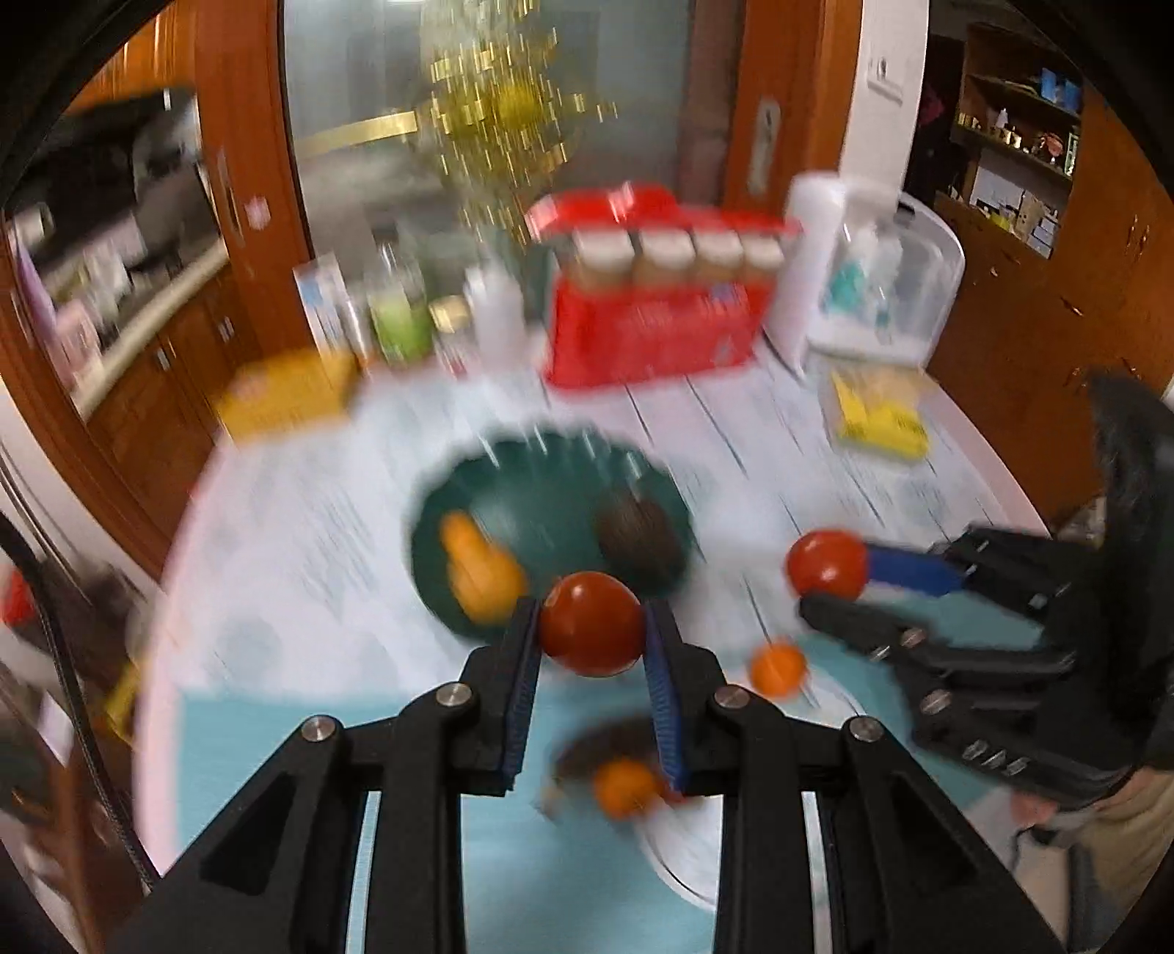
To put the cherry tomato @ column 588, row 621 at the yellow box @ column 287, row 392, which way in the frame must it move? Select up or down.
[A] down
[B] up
[B]
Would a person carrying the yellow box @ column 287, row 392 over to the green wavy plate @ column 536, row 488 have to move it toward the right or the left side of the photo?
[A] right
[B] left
[A]
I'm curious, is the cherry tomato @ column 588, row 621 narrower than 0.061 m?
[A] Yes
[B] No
[A]
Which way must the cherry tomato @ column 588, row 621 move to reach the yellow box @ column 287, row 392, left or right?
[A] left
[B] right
[A]
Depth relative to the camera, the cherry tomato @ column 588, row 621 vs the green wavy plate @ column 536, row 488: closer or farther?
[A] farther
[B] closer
[B]
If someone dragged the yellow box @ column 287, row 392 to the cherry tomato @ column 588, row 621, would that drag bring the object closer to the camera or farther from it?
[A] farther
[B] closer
[B]
